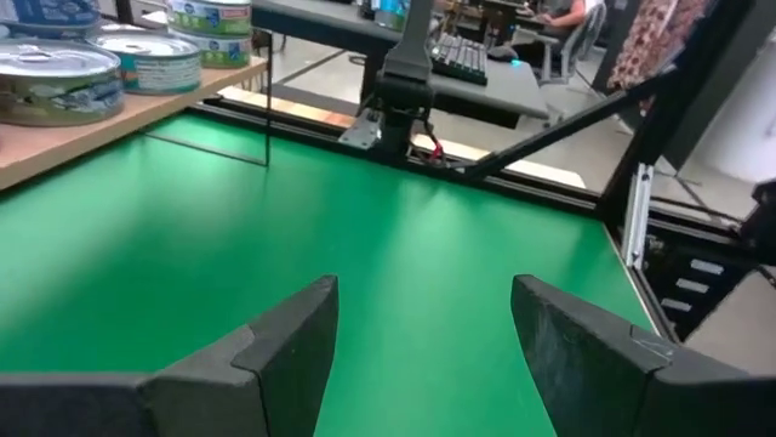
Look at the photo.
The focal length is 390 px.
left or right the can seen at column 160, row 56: left
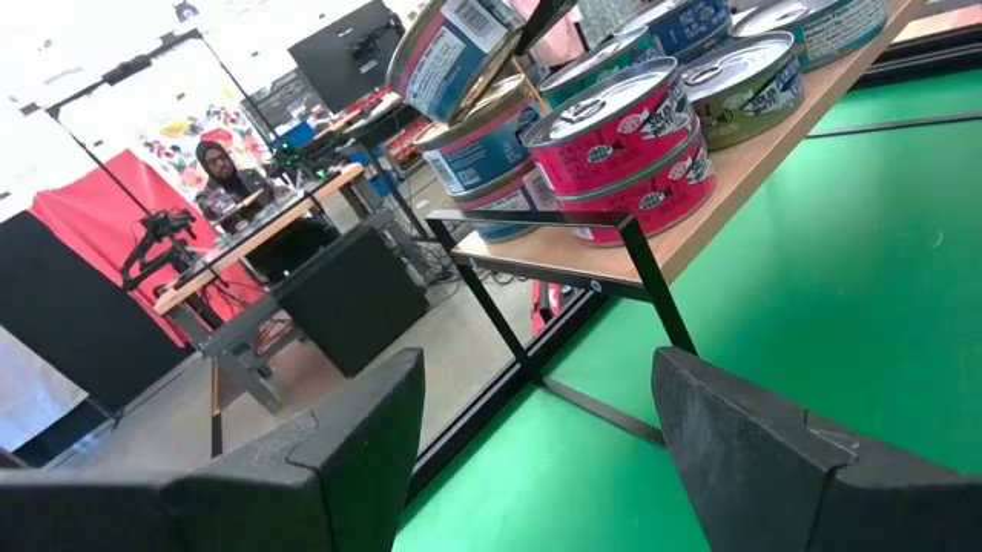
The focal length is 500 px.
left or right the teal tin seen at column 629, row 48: right
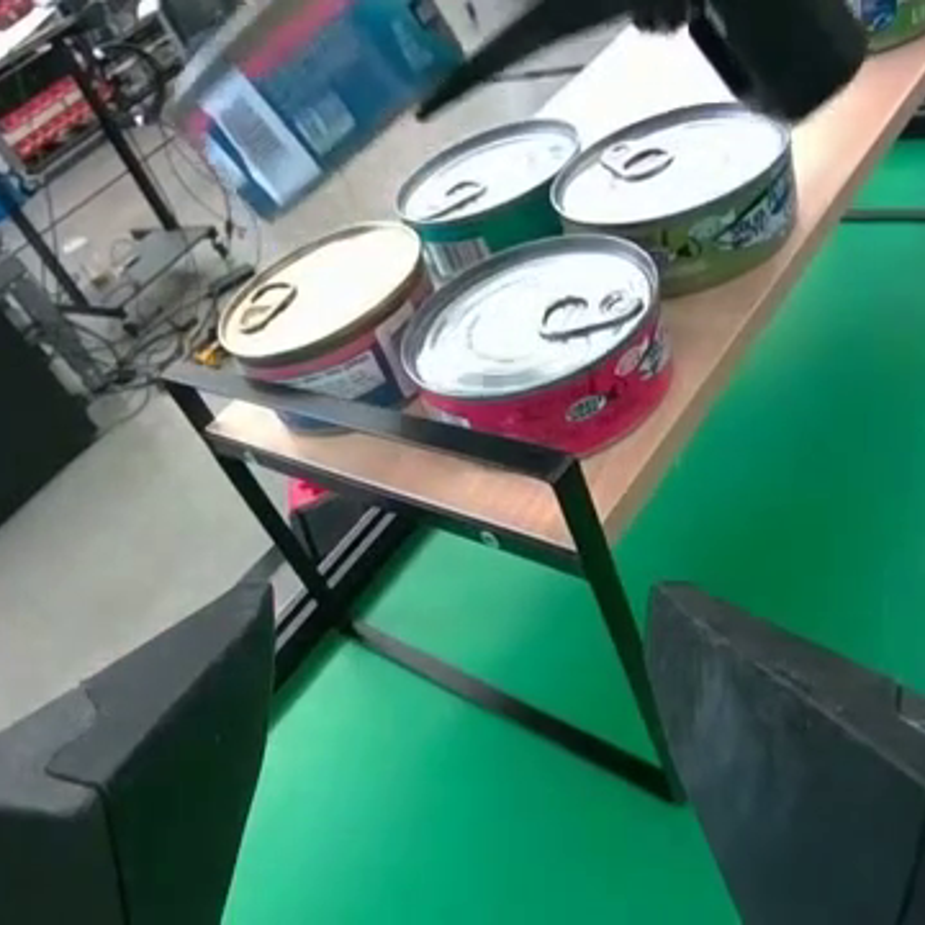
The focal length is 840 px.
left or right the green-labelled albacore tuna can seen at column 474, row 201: right
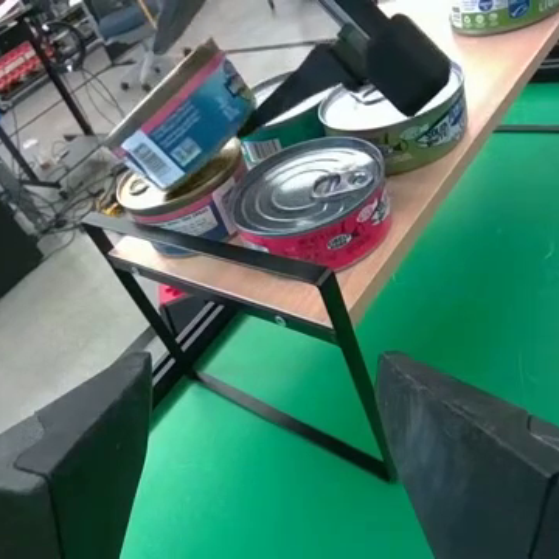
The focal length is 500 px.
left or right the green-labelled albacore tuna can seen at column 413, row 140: right
